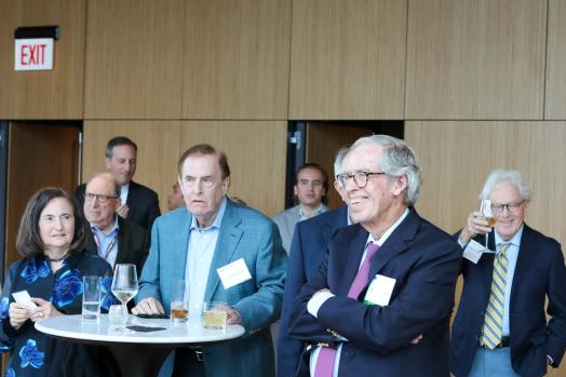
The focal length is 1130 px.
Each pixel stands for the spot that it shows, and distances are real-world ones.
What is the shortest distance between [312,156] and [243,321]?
4.46 meters

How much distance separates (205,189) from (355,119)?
404cm

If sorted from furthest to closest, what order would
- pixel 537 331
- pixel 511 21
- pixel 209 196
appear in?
pixel 511 21 → pixel 537 331 → pixel 209 196

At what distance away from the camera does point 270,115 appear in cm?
840

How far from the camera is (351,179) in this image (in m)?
3.24

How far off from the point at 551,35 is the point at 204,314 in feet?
14.4

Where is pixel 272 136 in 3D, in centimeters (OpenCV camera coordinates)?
(-7, -38, 839)

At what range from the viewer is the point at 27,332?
421 centimetres

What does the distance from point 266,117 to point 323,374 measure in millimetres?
5310

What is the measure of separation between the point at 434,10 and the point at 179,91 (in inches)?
84.2

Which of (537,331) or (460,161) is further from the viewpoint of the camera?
(460,161)

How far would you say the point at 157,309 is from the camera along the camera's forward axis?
4032 mm

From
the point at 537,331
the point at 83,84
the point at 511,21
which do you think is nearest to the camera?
the point at 537,331

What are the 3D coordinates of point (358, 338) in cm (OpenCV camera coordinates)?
(20, 40, 302)

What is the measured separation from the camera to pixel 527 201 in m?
5.13

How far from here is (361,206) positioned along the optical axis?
323 centimetres

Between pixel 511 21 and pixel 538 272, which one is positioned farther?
pixel 511 21

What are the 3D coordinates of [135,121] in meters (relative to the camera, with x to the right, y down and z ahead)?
(-1.15, -0.52, 8.95)

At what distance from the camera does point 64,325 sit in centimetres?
376

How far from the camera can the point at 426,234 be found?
3.22m

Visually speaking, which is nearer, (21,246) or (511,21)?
(21,246)

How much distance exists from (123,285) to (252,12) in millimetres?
4918

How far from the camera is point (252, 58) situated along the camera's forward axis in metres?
8.49
